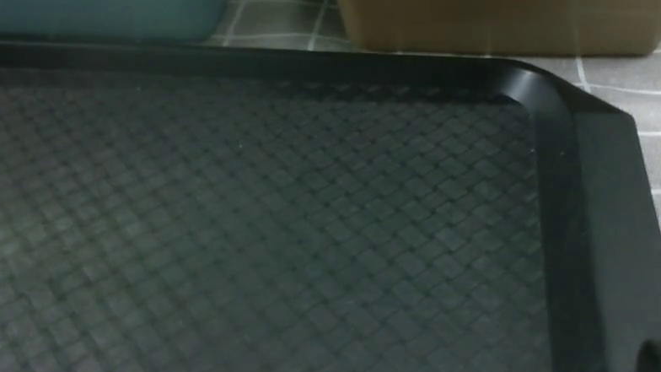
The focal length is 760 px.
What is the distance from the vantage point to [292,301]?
0.28 meters

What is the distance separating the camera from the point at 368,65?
37.5 centimetres

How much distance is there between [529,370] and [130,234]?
0.16 meters

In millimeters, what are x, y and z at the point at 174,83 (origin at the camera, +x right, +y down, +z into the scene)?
(-76, -50, 387)

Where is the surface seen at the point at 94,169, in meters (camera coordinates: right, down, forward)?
(-0.100, -0.007, 0.343)

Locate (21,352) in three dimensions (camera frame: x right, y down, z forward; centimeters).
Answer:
(-10.3, 5.6, 27.2)

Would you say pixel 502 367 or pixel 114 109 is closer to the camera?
pixel 502 367

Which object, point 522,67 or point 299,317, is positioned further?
point 522,67

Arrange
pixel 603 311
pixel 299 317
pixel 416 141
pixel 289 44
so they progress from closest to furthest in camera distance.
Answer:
pixel 603 311 → pixel 299 317 → pixel 416 141 → pixel 289 44

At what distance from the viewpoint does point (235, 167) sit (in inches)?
13.20

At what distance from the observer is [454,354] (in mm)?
250

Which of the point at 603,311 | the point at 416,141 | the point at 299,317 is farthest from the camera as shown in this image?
the point at 416,141

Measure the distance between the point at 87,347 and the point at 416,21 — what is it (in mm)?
216

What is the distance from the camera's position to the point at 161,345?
10.52 inches

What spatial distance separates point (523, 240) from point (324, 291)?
78 millimetres

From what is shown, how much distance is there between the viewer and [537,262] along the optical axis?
0.28 m

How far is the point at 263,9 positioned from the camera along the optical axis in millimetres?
442

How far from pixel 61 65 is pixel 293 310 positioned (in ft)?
0.68

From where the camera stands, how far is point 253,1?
451 mm

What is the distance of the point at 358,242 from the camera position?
29.4 centimetres

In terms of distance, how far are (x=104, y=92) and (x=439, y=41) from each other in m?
0.17

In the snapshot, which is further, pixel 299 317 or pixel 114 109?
pixel 114 109

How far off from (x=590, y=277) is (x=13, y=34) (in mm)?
338
